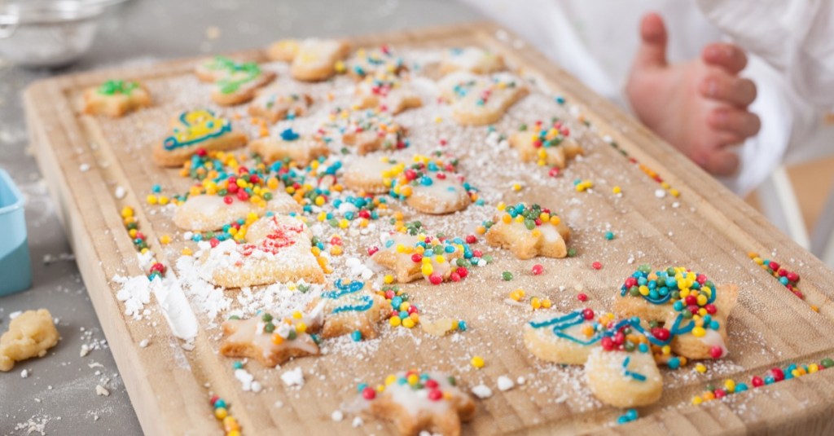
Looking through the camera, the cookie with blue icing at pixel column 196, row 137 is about 0.789 metres away.
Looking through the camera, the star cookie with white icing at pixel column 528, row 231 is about 0.700 metres away.
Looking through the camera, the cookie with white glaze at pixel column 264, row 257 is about 0.679 metres away.
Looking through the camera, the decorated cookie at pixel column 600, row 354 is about 0.619 metres away.
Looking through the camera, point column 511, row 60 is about 0.925 metres away.
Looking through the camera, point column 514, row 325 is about 0.650 metres away.
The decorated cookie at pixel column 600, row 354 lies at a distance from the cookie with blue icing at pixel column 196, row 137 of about 0.293 metres.
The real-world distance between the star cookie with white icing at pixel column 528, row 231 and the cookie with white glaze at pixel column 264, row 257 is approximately 0.137 metres.
